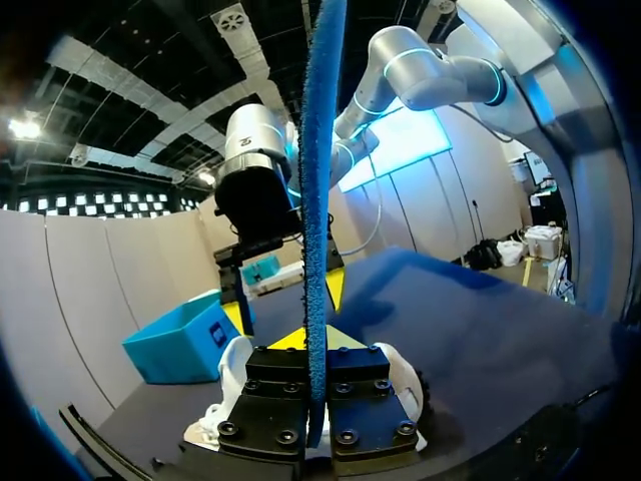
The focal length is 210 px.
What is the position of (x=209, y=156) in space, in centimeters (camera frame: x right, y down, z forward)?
(-333.9, -273.1, 550.9)

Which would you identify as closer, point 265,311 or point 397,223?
point 265,311

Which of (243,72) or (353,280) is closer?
(353,280)

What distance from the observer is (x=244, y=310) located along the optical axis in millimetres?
194

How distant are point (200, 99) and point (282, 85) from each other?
6.591 ft

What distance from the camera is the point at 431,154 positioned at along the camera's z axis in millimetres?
1299

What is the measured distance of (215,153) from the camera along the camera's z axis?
18.158 feet

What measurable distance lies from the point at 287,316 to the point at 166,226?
241.8 centimetres

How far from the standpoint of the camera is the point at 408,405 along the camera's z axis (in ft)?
0.392

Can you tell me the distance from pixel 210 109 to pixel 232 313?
548.7 centimetres

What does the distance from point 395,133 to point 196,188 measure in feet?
23.481

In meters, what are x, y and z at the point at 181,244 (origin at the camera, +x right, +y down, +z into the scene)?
(-1.737, -0.020, 2.301)

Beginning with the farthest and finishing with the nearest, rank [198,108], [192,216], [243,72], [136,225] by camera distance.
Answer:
[198,108]
[243,72]
[192,216]
[136,225]

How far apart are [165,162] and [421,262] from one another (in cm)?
663.3

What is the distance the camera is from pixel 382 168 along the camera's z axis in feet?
5.183

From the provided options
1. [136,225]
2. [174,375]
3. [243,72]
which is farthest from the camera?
[243,72]

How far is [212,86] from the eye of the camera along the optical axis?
10.462 ft

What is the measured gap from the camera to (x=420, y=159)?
137.5 cm

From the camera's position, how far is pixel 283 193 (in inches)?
7.76

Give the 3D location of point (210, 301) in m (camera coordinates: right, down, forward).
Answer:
(-0.405, 0.210, 0.708)

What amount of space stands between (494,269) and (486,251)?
21.1 centimetres

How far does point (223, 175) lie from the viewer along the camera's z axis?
16.7 cm
